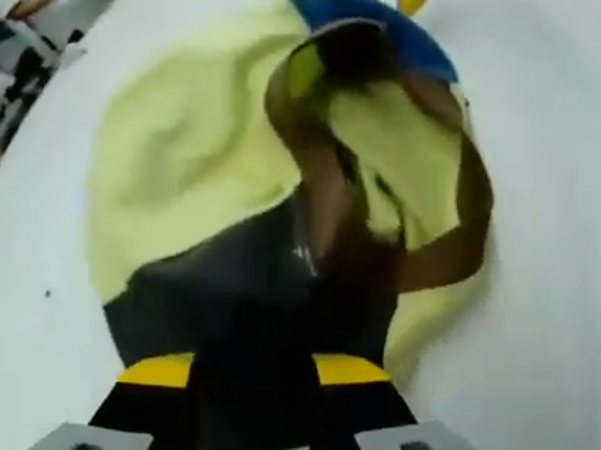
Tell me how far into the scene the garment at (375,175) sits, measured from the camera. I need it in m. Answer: It's 0.135 metres away.
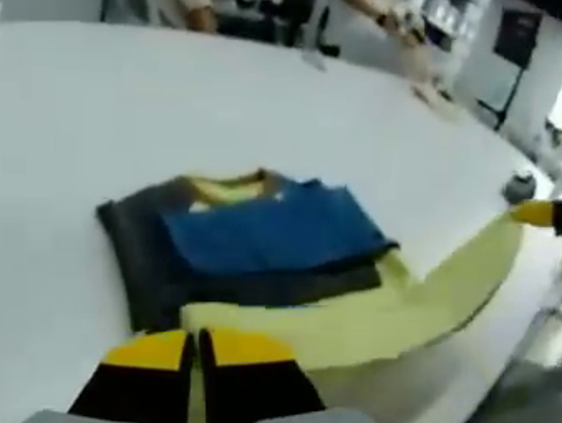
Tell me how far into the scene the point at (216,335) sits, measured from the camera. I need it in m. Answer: It's 0.106 metres away.
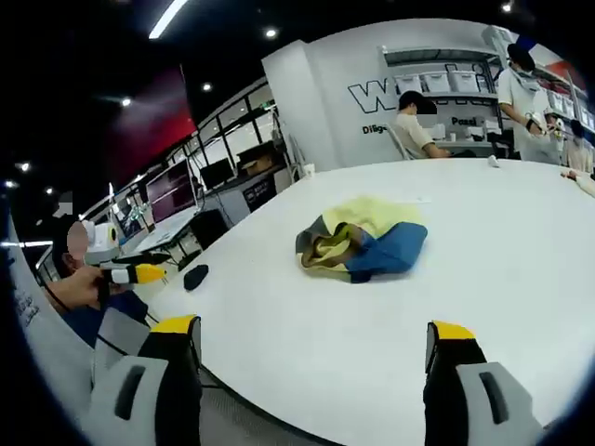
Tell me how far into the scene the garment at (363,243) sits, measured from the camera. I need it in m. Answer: It's 0.327 metres away.
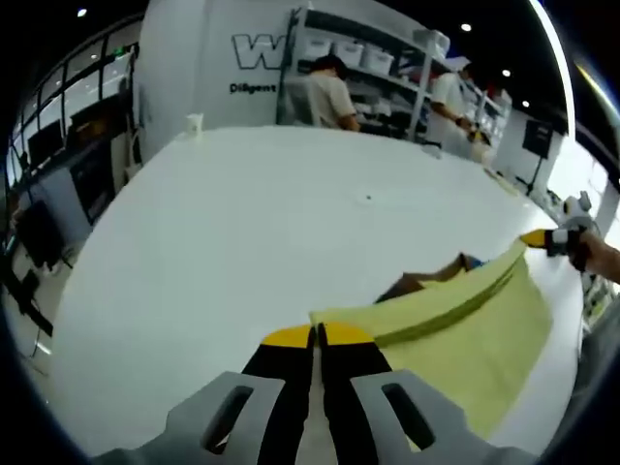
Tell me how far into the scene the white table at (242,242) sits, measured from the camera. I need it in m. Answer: It's 0.228 metres away.
